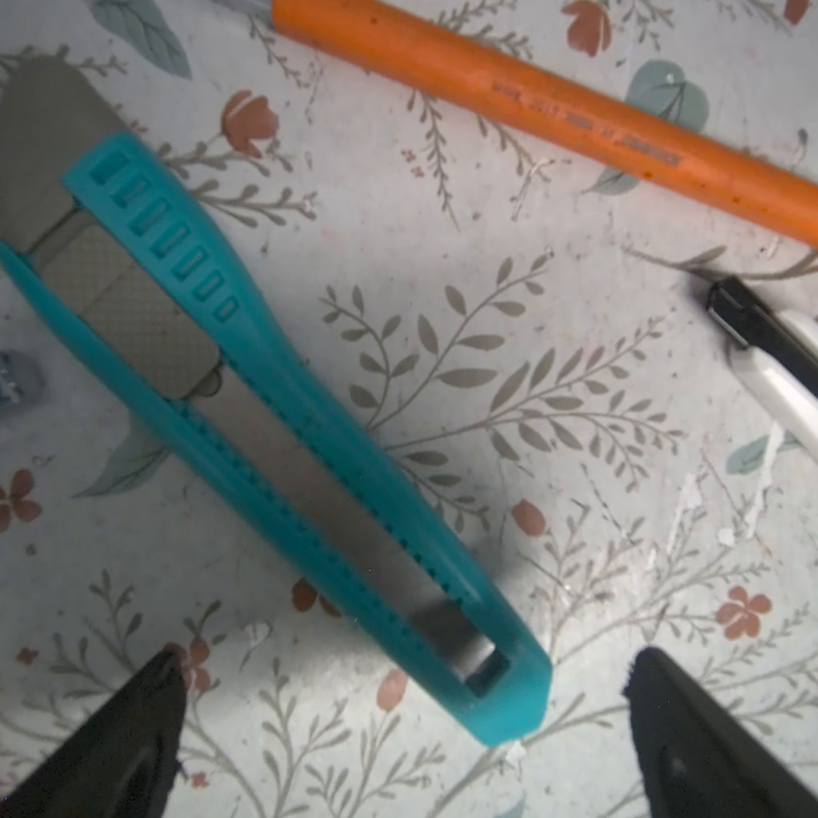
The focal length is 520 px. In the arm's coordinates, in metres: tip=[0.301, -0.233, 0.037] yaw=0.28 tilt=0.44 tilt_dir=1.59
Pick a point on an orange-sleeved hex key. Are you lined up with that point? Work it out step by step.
Orange-sleeved hex key: pixel (332, 17)
Where the gripper would land: (393, 639)
Gap right in the image ~ -0.013 m
Gap up in the image ~ 0.117 m
Image right, in the arm's axes = (cos(yaw), sin(yaw)) = (cos(0.28), sin(0.28)) = (0.961, 0.276)
Image up, in the arm's axes = (-sin(yaw), cos(yaw)) = (-0.276, 0.961)
Move = gap right * image right + gap up * image up = -0.013 * (0.961, 0.276) + 0.117 * (-0.276, 0.961) = (-0.045, 0.109) m
Goal = tip + move = (0.301, -0.233) + (-0.045, 0.109) = (0.256, -0.124) m
Distance to move = sqrt((-0.045)**2 + 0.109**2) = 0.118 m
Lined up (within 0.02 m)? 0.118 >= 0.02, so no
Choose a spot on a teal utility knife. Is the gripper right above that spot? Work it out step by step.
Teal utility knife: pixel (118, 259)
Where the gripper would land: (393, 639)
Gap right in the image ~ -0.051 m
Gap up in the image ~ 0.072 m
Image right, in the arm's axes = (cos(yaw), sin(yaw)) = (cos(0.28), sin(0.28)) = (0.961, 0.276)
Image up, in the arm's axes = (-sin(yaw), cos(yaw)) = (-0.276, 0.961)
Move = gap right * image right + gap up * image up = -0.051 * (0.961, 0.276) + 0.072 * (-0.276, 0.961) = (-0.069, 0.055) m
Goal = tip + move = (0.301, -0.233) + (-0.069, 0.055) = (0.232, -0.178) m
Distance to move = sqrt((-0.069)**2 + 0.055**2) = 0.088 m
Lined up (within 0.02 m)? 0.088 >= 0.02, so no
